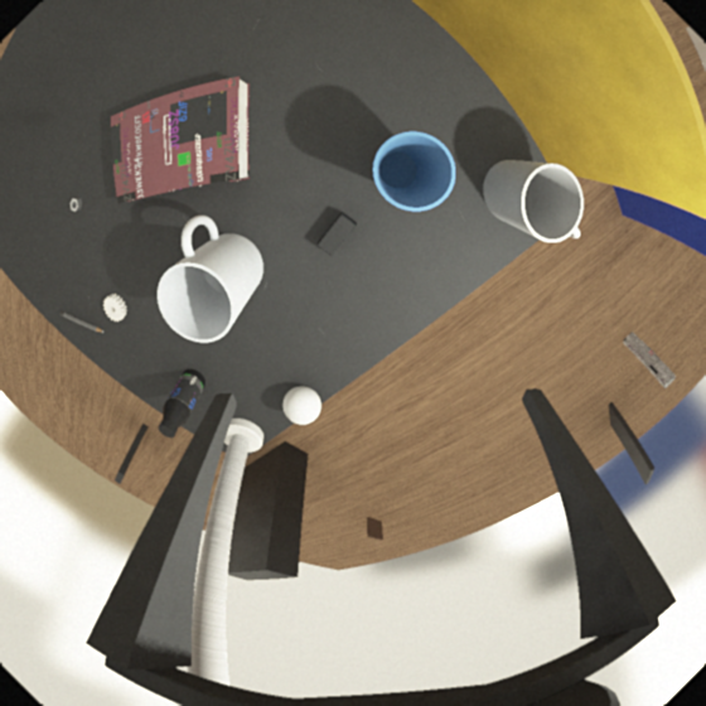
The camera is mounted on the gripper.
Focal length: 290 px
Which lies at a shorter distance from the camera: the gear at (115, 306) or the book at (182, 140)? the book
From where this photo was taken, how far away is the nut at (76, 204) in millimetres? 265mm
I need the actual distance from the gear at (115, 306) to the mug at (201, 291), not the on-screen one. In millimetres, please. 193mm
Estimate the distance from the camera to the mug at (201, 291). In millimetres, please. 342mm
How far off is point (438, 226) from the bottle at (182, 401) in millimetres? 448mm
Is the cup at (414, 172) farther from the camera than the ball at (301, 405)? no
closest to cam between the bottle at (182, 401) and point (218, 101)? point (218, 101)
